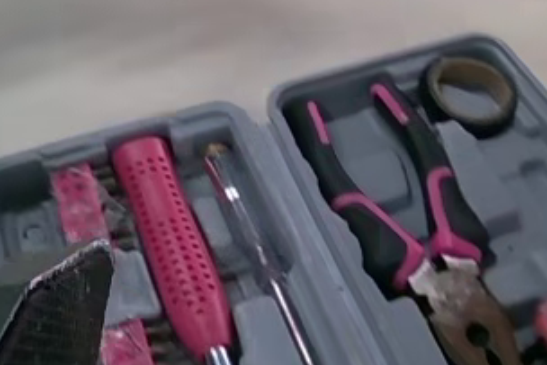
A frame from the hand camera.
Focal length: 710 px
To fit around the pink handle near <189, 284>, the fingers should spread 2cm.
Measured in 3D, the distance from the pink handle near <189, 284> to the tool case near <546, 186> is 15cm.
